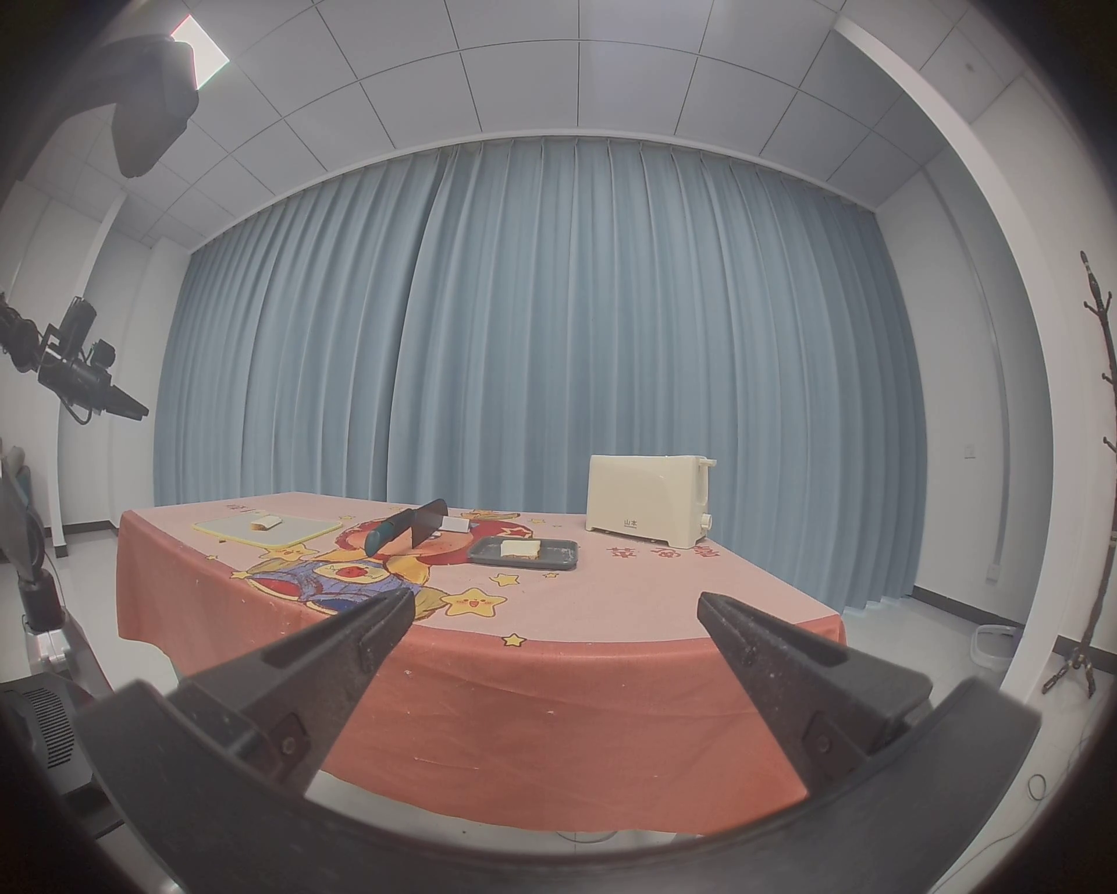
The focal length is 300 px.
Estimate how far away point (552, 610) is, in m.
0.279
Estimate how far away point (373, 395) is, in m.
1.321
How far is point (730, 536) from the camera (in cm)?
127.5
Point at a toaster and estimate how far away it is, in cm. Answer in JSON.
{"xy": [657, 498], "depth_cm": 51.5}
